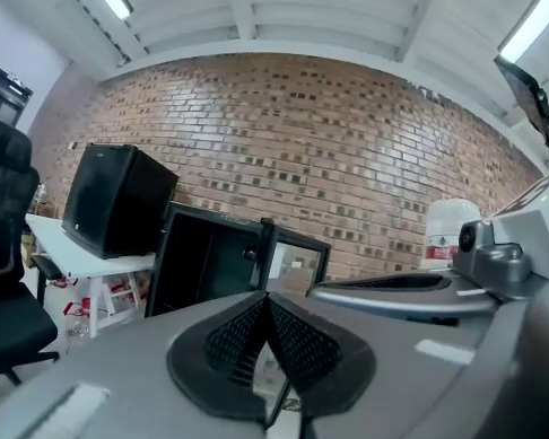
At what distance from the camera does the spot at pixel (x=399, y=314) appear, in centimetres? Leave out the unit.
7.1
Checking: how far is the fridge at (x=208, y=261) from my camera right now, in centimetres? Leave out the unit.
80.2
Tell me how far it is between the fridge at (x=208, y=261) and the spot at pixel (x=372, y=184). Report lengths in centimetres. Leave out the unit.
96.4
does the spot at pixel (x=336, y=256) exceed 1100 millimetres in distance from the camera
no
